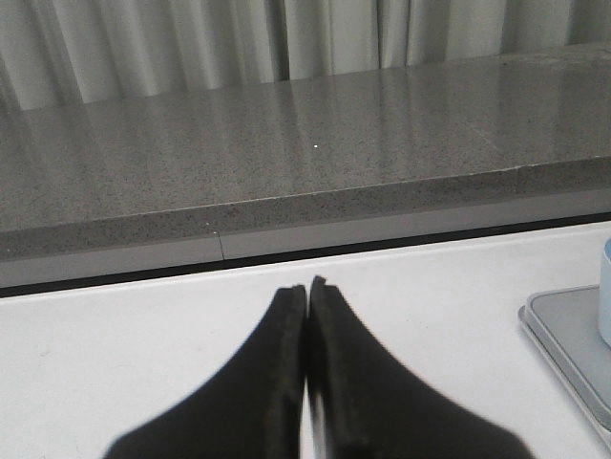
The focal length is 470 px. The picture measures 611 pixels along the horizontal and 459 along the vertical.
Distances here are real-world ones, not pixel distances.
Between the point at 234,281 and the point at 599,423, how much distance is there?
0.392m

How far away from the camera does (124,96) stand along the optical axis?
113.7cm

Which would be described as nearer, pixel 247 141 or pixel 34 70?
pixel 247 141

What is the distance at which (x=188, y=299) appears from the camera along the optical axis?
55.9 cm

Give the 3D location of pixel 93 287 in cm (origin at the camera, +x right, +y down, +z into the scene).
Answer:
(-27.2, 10.1, 60.2)

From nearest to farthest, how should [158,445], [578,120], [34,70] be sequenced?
1. [158,445]
2. [578,120]
3. [34,70]

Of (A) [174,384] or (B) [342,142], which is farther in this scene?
(B) [342,142]

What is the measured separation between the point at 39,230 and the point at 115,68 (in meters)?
0.660

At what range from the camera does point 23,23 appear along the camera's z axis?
103.0 centimetres

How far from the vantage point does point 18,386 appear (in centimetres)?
46.5

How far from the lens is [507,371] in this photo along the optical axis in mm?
422

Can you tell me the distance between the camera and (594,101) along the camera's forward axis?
754mm

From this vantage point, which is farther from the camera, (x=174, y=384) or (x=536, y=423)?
(x=174, y=384)

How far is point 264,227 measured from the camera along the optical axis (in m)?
0.582

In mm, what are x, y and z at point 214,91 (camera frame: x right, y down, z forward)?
(-217, -276, 1108)

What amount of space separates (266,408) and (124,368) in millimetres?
461

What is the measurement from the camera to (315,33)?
1.096m

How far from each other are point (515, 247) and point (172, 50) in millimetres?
875

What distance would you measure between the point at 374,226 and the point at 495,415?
10.40 inches

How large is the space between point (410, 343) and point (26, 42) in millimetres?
1055

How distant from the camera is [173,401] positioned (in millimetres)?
431

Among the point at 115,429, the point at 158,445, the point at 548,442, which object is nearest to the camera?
the point at 158,445

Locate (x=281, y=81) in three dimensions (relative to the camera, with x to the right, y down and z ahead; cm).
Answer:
(-6.1, -30.4, 112.9)
